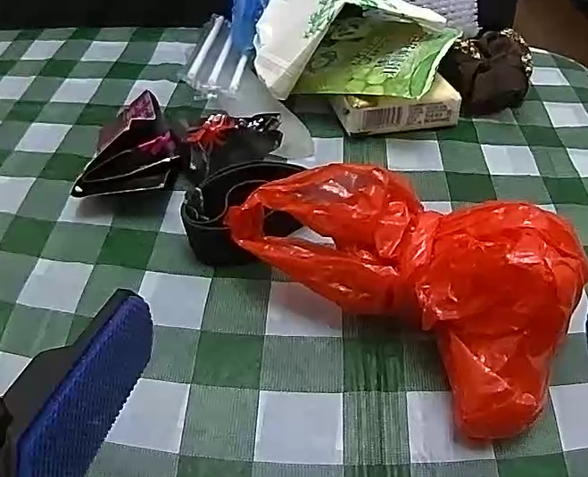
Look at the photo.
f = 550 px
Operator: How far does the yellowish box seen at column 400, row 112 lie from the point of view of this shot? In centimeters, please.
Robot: 32.4 centimeters.
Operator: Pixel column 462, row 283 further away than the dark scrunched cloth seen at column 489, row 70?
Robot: No.
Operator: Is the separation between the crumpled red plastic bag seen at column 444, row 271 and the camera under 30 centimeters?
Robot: Yes.
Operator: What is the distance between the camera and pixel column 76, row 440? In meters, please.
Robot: 0.085 meters.
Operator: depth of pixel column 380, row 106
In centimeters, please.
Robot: 31.9 centimeters.
